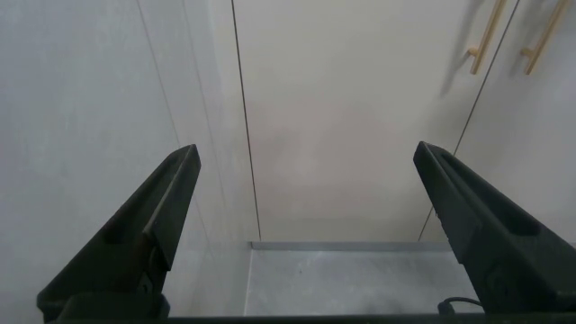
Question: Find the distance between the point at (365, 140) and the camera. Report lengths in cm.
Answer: 53.9 cm

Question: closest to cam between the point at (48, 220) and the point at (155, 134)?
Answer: The point at (48, 220)

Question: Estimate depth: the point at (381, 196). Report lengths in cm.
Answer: 63.3 cm

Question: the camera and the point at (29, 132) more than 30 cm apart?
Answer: No

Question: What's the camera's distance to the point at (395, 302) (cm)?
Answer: 71.6 cm

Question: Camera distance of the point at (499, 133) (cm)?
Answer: 52.9 cm

